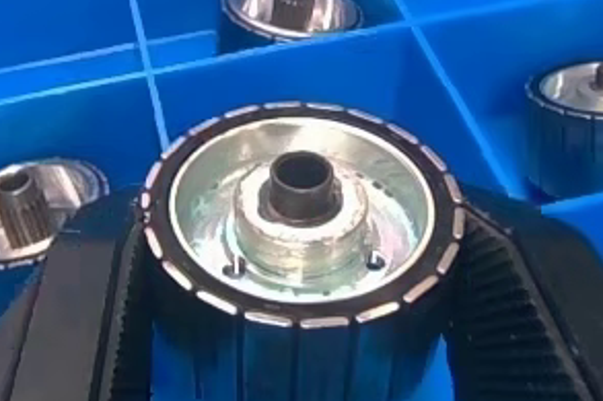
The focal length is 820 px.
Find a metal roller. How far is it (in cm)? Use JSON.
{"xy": [299, 212], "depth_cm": 8.3}
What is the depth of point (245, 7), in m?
0.191
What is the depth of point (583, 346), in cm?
6.5
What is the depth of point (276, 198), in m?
0.084
